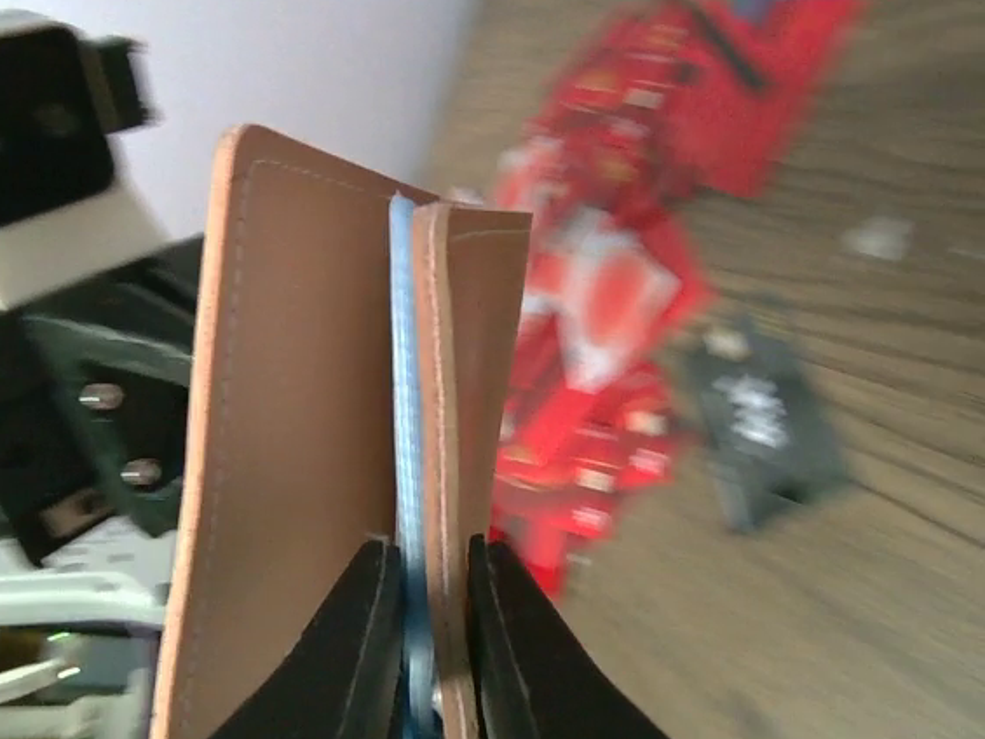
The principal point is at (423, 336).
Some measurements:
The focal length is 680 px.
Suppose the camera sits at the origin with axes x right, y up, z forward. Where, in meters, is the black card?
(0.129, -0.044, 0.246)
Estimate the offset from the camera to the tan leather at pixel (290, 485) in meters, expressed along x right, y up, z forward.
(-0.021, -0.023, 0.106)
